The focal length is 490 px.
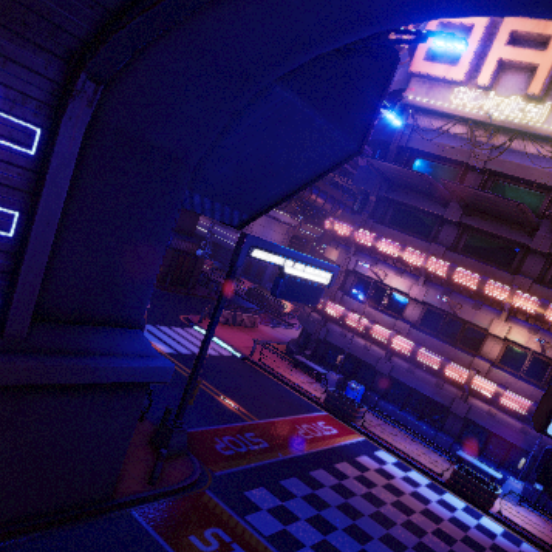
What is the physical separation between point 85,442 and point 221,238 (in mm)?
52091

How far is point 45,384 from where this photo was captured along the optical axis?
9.65 m

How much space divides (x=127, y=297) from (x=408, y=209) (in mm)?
21889

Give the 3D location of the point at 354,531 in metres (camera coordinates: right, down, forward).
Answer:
(2.53, 8.28, 14.76)

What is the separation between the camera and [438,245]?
89.6 feet

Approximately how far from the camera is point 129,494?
1271 centimetres

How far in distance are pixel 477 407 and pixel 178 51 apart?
22123 millimetres

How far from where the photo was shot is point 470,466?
2402 centimetres

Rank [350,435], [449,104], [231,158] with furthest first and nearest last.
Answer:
[449,104]
[350,435]
[231,158]

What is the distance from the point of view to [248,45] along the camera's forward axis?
30.9 ft

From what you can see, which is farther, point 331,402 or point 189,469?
point 331,402

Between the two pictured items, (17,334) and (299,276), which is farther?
(299,276)

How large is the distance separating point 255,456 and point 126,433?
22.9 feet

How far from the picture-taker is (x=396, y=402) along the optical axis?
91.4 feet

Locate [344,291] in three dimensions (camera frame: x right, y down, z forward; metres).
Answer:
(4.34, 1.12, 30.97)

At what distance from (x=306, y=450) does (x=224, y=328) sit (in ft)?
50.7

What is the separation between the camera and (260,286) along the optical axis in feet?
199

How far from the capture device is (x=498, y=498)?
21239 millimetres

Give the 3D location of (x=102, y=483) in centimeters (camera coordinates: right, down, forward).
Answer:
(-416, 505, 1183)

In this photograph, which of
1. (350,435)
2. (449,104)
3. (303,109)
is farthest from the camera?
(449,104)

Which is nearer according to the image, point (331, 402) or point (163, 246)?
point (163, 246)

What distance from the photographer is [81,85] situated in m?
8.82

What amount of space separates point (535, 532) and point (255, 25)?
2142 centimetres
